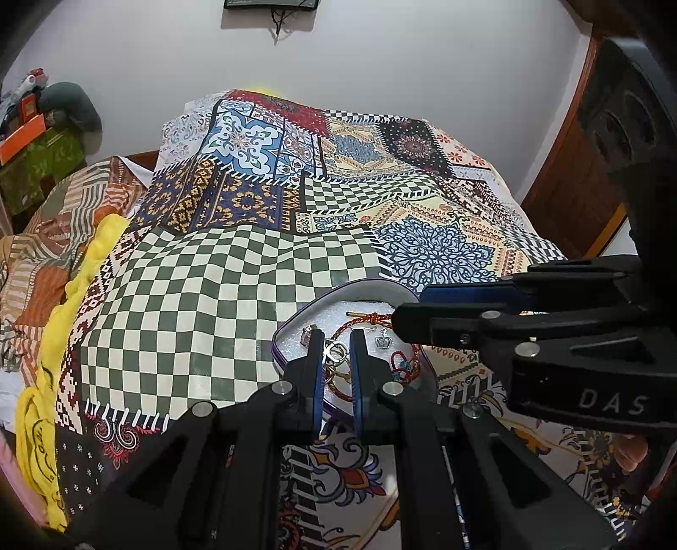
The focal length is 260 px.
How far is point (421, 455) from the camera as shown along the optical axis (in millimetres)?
51

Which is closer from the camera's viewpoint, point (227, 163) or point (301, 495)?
point (301, 495)

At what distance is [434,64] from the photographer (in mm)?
970

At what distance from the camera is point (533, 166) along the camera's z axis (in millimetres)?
1571

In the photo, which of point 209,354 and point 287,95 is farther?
point 287,95

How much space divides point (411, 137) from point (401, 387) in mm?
664

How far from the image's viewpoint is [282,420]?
0.068 meters

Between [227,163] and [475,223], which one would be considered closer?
[475,223]

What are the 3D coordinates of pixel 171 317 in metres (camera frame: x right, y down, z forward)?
(-0.116, 0.031, 0.151)

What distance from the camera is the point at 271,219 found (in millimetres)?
278

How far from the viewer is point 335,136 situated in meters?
0.530

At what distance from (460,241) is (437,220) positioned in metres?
0.044

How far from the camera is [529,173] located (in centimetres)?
162.1

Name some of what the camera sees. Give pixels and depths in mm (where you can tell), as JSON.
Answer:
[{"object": "shallow purple-rimmed tray", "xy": [296, 322], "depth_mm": 151}, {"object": "wooden door", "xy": [567, 169]}, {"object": "small silver ring", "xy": [334, 352]}, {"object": "yellow cloth", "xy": [84, 262]}, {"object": "patchwork bedspread", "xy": [254, 262], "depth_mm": 215}, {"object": "small crown charm", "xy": [383, 340], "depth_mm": 160}]

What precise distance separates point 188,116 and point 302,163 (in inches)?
9.17

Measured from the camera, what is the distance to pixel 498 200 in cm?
50.0

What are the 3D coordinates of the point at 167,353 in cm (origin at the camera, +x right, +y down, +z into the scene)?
(-11.4, 5.3, 13.9)

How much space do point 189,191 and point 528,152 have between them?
2.227 meters
